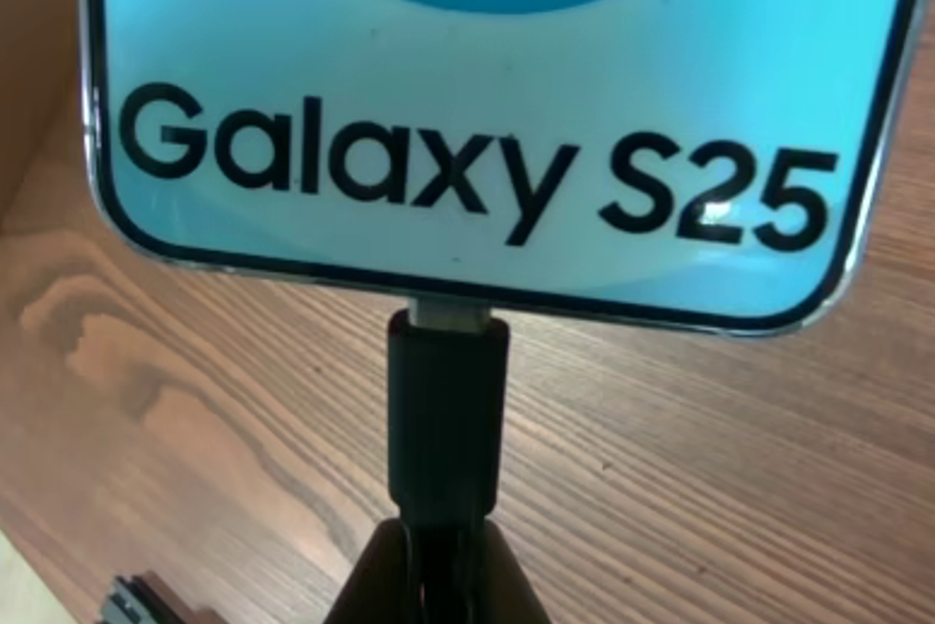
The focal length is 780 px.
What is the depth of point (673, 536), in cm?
35.8
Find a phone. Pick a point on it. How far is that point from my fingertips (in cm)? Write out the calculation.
Where the fingertips would meet: at (438, 555), depth ≈ 9.5 cm
Phone: at (492, 66), depth ≈ 7.1 cm
Forward = object depth - fingertip depth = 7.1 - 9.5 = -2.4 cm
Right of the fingertips ≈ 0.5 cm
Down from the fingertips ≈ -5.3 cm
Total distance = sqrt(forward^2 + right^2 + down^2) = sqrt((-2.4)^2 + 0.5^2 + (-5.3)^2) = 5.8 cm
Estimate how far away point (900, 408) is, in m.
0.33
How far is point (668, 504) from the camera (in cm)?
36.4
